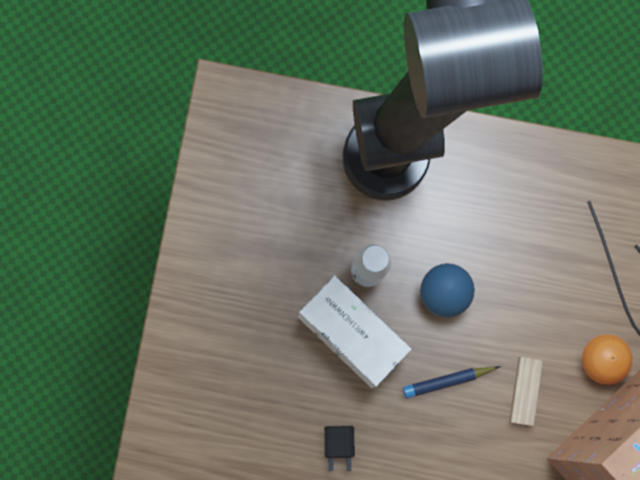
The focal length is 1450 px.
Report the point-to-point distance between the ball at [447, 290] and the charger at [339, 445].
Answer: I'd say 0.2 meters.
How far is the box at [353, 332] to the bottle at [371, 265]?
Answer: I'd say 0.1 meters.
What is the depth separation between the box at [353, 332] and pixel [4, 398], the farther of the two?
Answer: Roughly 0.8 meters farther from the camera.
